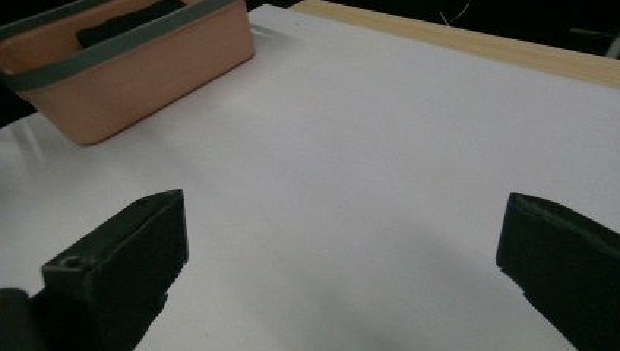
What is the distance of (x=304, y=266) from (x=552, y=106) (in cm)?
25.6

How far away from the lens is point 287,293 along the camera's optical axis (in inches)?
7.87

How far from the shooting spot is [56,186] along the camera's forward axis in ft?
0.998

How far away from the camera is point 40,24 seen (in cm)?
39.4

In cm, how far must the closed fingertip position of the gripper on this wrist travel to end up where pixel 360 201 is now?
13.1

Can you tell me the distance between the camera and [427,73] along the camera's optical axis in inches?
13.38

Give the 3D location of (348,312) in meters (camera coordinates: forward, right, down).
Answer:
(0.186, 0.023, 0.080)

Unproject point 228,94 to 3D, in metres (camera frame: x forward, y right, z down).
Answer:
(0.373, -0.095, -0.095)

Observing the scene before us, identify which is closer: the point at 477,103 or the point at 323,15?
the point at 477,103

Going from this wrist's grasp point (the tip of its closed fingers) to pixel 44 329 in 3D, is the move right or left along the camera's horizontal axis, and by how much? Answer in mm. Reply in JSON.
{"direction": "left", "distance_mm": 54}

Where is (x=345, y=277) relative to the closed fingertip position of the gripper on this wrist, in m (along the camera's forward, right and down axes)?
(0.089, 0.014, 0.058)

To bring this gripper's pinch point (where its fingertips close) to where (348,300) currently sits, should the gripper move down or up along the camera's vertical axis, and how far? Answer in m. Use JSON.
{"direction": "down", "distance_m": 0.069}

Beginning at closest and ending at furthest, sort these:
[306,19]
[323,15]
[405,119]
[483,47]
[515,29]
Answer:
1. [405,119]
2. [483,47]
3. [306,19]
4. [323,15]
5. [515,29]

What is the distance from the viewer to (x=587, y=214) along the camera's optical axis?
20.4 centimetres

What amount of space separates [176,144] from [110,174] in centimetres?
6.7

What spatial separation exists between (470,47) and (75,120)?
46.1 centimetres

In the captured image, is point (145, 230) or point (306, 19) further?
point (306, 19)

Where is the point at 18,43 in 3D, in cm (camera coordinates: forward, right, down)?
(38.6, -35.5, -16.1)

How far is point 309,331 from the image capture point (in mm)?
183

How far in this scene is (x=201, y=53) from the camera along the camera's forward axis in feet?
1.209

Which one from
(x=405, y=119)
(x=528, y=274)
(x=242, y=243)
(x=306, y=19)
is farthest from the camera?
(x=306, y=19)

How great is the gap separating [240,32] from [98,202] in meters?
0.252

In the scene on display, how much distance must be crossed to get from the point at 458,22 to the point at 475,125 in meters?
1.434

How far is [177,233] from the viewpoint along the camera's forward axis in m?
0.081

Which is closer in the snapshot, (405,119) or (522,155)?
(522,155)

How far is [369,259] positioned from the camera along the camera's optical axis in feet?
0.679
